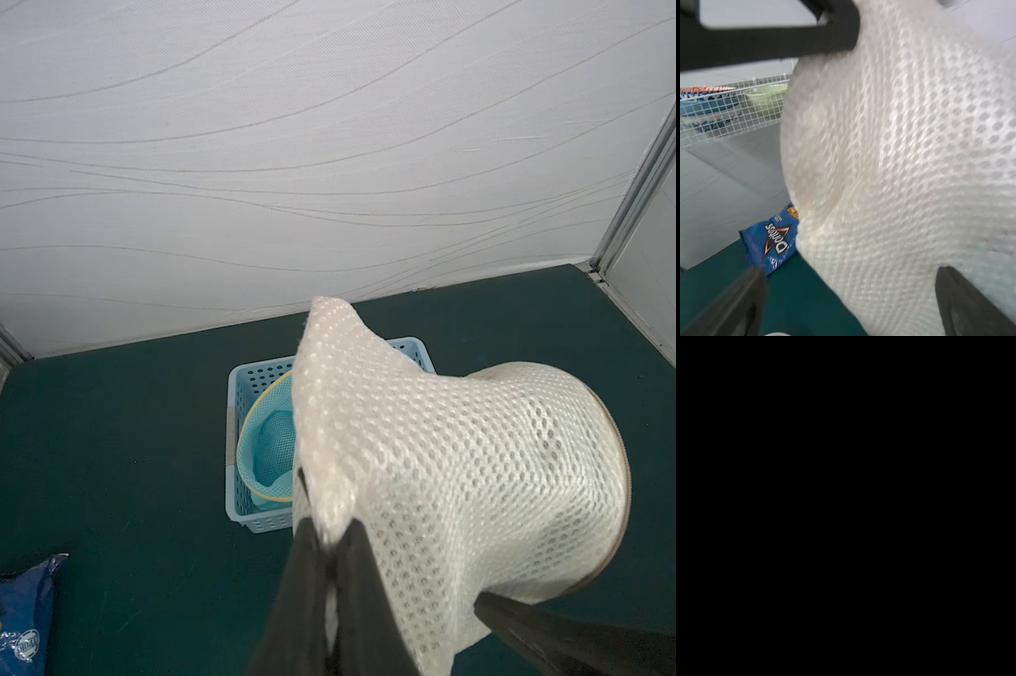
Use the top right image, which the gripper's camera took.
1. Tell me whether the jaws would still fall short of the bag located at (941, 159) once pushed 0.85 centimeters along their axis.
Yep
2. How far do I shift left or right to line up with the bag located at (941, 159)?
Right 4.2 centimeters
